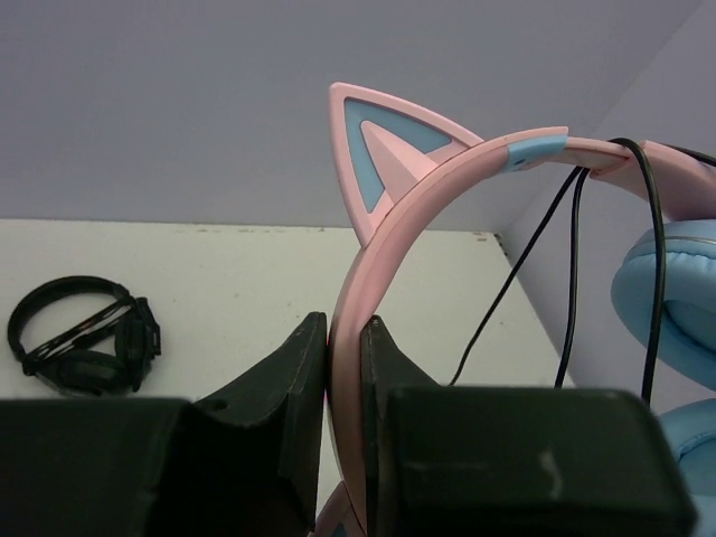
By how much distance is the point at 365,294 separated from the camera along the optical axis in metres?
0.123

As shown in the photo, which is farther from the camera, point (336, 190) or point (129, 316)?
point (336, 190)

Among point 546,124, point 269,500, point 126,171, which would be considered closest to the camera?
point 269,500

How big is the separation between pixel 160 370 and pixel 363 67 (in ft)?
1.724

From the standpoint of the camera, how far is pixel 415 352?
78.7cm

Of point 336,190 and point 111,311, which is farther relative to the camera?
point 336,190

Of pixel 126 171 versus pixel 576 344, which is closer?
pixel 126 171

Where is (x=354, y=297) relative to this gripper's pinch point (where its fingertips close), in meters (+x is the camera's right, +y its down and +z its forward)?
(0.004, -0.010, -0.027)

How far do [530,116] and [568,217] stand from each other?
0.245 meters

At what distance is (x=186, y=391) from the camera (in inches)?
24.27

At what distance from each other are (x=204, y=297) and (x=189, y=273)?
0.053 metres

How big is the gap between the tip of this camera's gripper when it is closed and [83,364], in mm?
514

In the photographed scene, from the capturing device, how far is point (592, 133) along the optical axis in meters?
0.874

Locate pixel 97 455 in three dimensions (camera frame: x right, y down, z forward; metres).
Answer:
(-0.019, 0.013, 0.032)

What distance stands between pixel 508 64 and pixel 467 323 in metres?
0.471

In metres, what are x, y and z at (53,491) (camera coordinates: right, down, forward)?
(-0.021, 0.015, 0.030)

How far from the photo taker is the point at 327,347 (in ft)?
0.421

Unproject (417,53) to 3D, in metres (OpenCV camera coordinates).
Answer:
(0.083, -0.324, 0.637)

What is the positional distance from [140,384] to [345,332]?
1.773 ft

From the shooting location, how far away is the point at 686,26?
71.0 cm

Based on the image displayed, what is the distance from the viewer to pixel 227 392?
82 mm

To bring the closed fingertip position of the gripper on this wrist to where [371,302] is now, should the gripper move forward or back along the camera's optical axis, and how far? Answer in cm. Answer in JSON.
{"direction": "back", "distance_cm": 2.6}

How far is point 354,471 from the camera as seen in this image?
0.423 ft

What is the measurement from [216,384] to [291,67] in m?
0.464

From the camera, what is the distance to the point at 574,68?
2.405ft

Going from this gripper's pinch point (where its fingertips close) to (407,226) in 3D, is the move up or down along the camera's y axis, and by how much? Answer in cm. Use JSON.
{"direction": "up", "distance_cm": 3.0}

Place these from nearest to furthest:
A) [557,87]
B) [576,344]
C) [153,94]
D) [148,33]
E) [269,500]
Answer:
[269,500] < [148,33] < [153,94] < [557,87] < [576,344]
